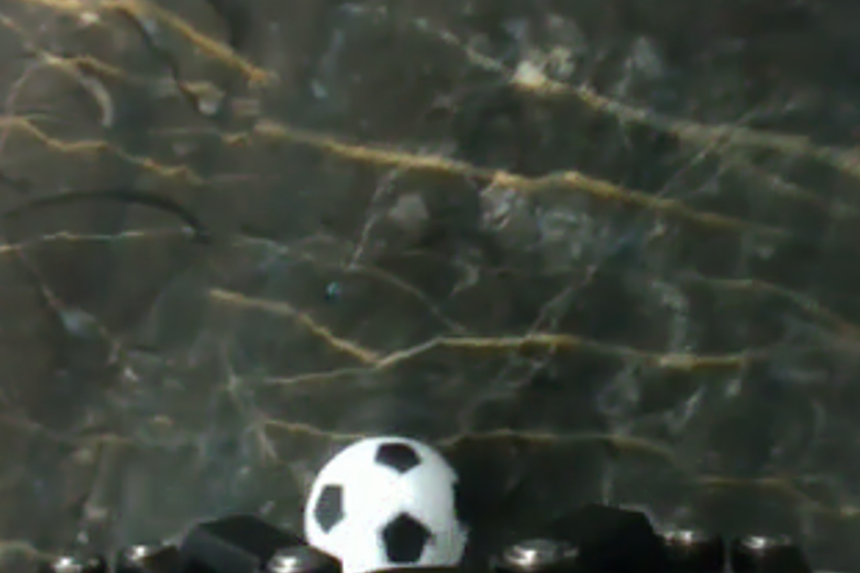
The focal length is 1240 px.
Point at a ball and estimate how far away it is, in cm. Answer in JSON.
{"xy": [380, 519], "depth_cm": 26.1}
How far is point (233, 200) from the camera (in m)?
0.29
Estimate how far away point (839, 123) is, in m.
0.29
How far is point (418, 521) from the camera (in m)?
0.26
